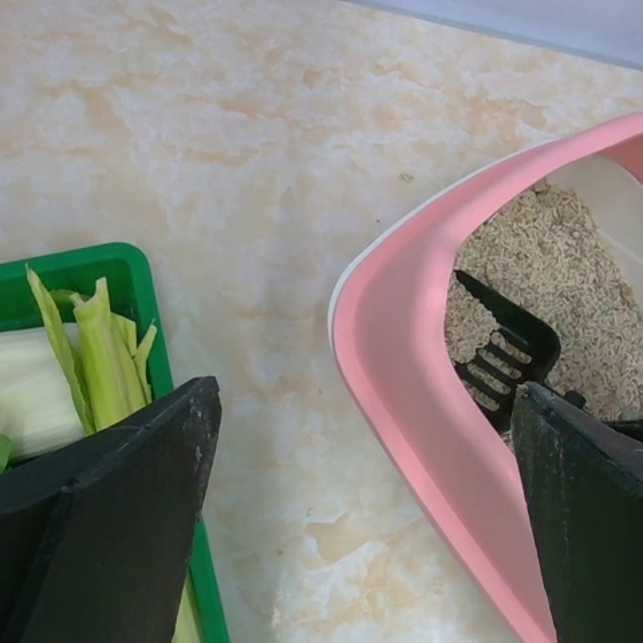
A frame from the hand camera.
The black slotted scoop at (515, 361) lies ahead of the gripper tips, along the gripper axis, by 0.170 metres.
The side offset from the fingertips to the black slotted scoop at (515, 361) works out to 0.112 metres to the right.
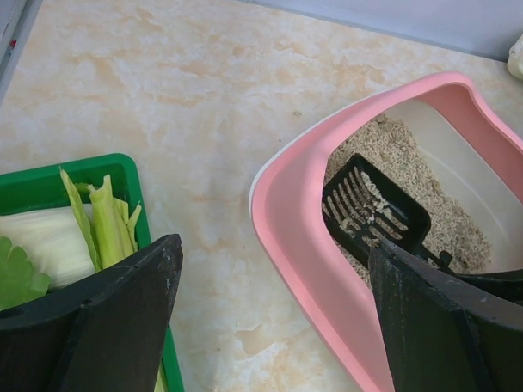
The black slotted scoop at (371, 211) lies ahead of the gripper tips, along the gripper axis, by 0.170 metres.
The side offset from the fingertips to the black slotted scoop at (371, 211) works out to 0.108 metres to the right.
